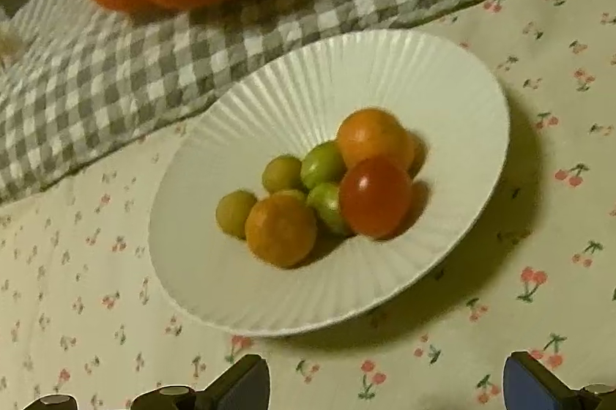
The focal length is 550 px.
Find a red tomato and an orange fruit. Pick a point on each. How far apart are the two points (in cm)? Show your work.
Red tomato: pixel (372, 191), depth ≈ 25.9 cm
Orange fruit: pixel (372, 131), depth ≈ 28.3 cm
Gap across the image ≈ 3.4 cm
Depth gap = 28.3 - 25.9 = 2.4 cm
Distance = √(gap across the image² + depth gap²) = √(3.4² + 2.4²) = 4.2 cm
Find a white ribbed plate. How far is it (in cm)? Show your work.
Position in the image: (429, 82)
Edge pixels: (163, 288), (492, 74)
Size in the image = √((492 - 163)² + (288 - 74)²) = 392 px
Physical size ≈ 21.3 cm
Distance from the camera = focal length · physical size / size in the image = 550 · 21.3 / 392 = 29.9 cm
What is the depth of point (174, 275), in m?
0.281
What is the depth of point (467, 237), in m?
0.280
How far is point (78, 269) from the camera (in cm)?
37.9
